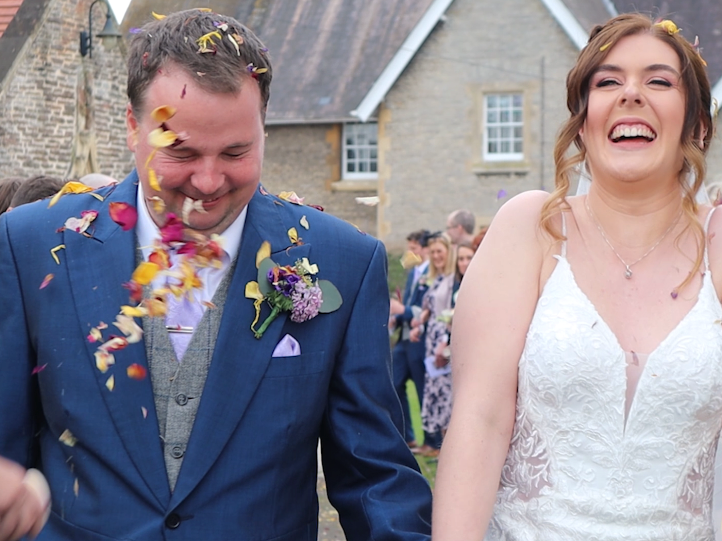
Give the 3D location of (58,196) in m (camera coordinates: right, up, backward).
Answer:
(-0.85, 0.21, -3.50)

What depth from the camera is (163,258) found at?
10.8 feet

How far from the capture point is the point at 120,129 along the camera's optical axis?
22.3 m

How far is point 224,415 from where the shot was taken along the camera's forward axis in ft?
10.5

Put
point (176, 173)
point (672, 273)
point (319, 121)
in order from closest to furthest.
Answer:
point (176, 173), point (672, 273), point (319, 121)

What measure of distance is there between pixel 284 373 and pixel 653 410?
1112 millimetres

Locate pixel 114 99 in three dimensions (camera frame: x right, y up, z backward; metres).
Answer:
(-4.42, 3.08, -22.22)

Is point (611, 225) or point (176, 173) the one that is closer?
point (176, 173)

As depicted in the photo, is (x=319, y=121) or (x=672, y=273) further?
(x=319, y=121)

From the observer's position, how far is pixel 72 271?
3303 mm

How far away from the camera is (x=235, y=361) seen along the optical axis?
10.6ft

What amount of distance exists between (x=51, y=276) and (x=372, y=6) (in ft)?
96.1

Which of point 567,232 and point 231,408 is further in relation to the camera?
point 567,232

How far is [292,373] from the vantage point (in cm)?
330

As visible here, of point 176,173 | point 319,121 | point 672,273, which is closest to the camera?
point 176,173

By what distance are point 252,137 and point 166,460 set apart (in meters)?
0.86

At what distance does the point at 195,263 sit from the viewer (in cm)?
328

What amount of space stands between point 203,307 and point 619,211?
1361mm

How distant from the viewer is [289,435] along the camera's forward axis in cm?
327

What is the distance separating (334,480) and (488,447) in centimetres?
47

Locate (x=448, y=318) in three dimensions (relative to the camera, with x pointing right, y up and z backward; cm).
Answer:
(86, -47, -1211)

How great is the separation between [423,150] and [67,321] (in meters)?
24.8

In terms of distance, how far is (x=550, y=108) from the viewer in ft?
88.7
